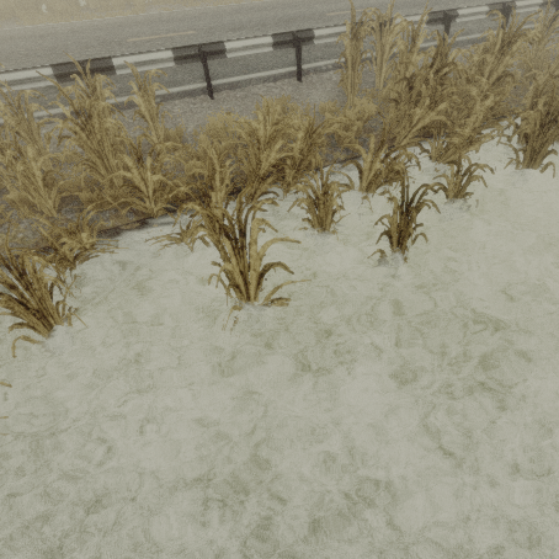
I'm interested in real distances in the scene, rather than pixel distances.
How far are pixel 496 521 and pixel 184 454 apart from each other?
282cm

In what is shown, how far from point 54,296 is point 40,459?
2.01 m

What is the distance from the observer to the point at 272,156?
503cm

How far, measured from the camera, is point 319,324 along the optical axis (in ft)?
15.9

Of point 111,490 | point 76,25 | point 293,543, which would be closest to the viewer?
point 293,543

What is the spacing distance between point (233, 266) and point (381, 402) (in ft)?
6.76

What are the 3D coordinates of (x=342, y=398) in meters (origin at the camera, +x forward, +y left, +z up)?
(4.13, -0.68, -1.24)

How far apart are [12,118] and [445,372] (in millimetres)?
6296

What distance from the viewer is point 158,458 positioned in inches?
153

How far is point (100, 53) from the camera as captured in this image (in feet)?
31.6

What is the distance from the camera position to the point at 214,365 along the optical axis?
180 inches

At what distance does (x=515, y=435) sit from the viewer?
12.1 ft

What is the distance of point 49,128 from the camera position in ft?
24.0

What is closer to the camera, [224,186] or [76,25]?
[224,186]

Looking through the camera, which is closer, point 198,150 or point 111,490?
point 111,490

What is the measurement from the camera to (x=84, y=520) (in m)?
3.58

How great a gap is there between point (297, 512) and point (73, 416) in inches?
95.2

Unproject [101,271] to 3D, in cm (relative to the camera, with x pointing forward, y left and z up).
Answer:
(541, 227, 12)

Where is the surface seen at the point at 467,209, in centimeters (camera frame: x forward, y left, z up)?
(620, -314, 116)

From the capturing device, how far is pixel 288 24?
1103 centimetres

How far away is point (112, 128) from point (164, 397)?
13.3ft

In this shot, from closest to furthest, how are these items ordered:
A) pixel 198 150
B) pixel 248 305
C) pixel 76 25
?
pixel 248 305
pixel 198 150
pixel 76 25

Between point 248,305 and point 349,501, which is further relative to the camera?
point 248,305
